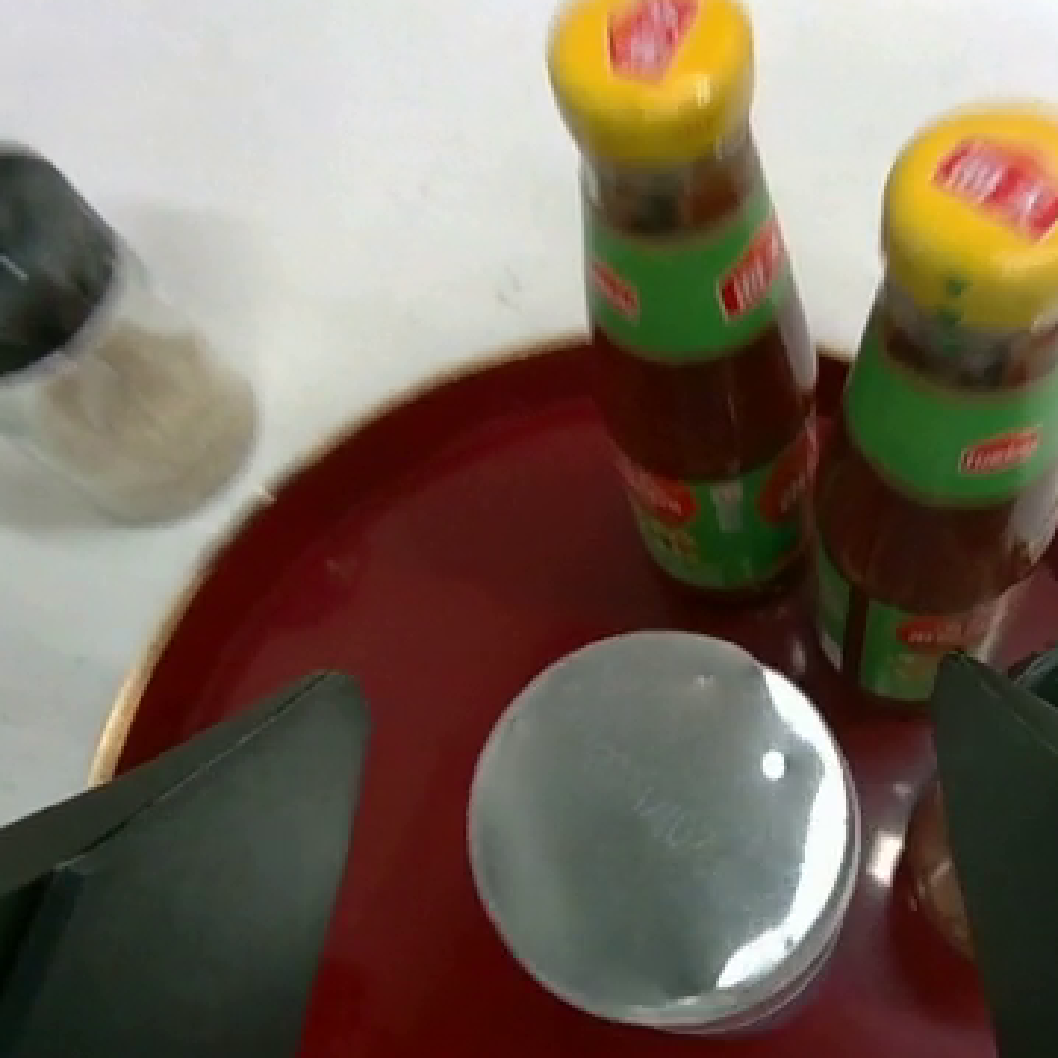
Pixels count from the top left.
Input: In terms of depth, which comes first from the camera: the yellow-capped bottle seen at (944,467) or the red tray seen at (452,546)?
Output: The yellow-capped bottle.
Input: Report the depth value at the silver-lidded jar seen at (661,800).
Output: 17.3 cm.
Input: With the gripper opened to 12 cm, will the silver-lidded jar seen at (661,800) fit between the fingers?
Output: Yes.
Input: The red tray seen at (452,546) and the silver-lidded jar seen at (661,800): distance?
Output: 20.5 cm.
